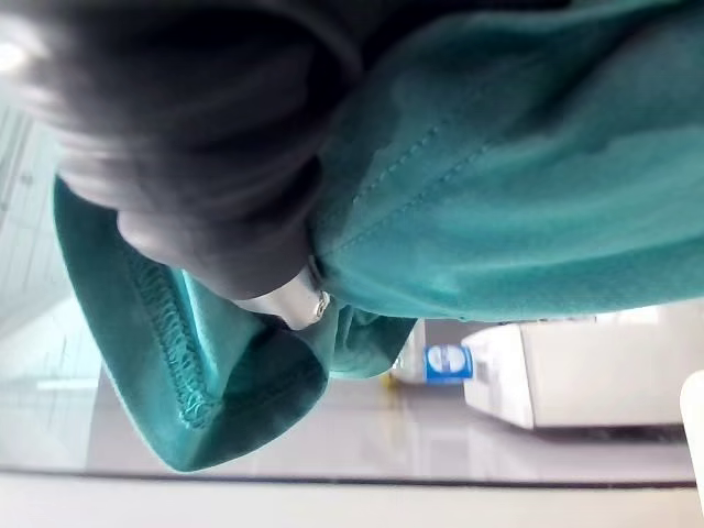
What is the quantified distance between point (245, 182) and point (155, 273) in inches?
1.88

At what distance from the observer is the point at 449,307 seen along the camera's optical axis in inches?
3.52

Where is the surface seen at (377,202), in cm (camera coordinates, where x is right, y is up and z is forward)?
(0.8, 1.6, 7.1)

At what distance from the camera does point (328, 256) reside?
78mm

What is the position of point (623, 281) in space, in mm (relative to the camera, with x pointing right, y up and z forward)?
(66, -1, 78)

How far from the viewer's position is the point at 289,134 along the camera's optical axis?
0.055 m

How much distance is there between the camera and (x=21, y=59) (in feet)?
0.128

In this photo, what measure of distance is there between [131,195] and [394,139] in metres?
0.046

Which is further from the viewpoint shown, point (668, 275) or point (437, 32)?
point (668, 275)

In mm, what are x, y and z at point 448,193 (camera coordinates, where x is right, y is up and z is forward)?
(21, 17, 67)

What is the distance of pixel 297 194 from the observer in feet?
0.206

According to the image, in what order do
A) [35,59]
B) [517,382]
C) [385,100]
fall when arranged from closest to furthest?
[35,59] < [385,100] < [517,382]

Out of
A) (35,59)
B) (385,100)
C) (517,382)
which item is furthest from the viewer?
(517,382)

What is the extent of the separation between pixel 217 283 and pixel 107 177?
0.025 meters

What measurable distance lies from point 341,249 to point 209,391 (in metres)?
0.058

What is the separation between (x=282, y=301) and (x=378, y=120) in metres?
0.044

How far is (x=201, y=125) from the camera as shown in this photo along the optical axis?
0.047 m

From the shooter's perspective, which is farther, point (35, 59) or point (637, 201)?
point (637, 201)

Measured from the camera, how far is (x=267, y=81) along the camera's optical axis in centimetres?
4.8

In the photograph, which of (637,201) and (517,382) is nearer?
(637,201)

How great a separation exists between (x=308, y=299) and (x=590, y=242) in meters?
0.064

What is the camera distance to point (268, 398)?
0.326ft

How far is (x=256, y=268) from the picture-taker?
0.067 metres
